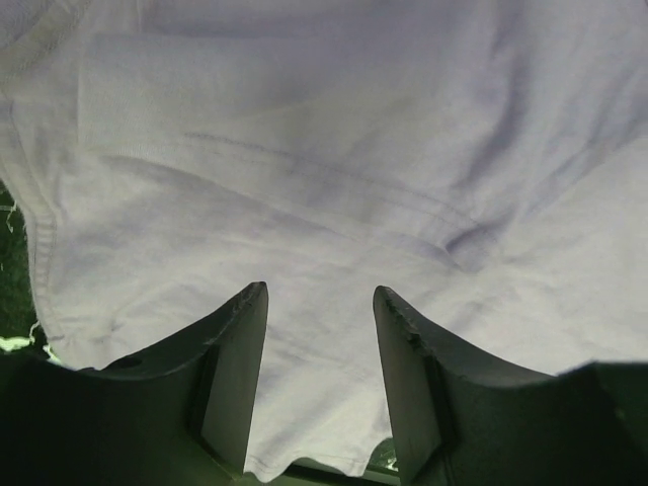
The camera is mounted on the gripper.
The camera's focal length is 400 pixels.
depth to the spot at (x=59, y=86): 13.6 cm
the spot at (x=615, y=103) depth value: 15.9 cm
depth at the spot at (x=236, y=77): 14.2 cm
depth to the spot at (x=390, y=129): 15.9 cm
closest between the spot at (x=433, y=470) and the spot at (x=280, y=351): the spot at (x=433, y=470)
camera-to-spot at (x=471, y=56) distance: 14.5 cm
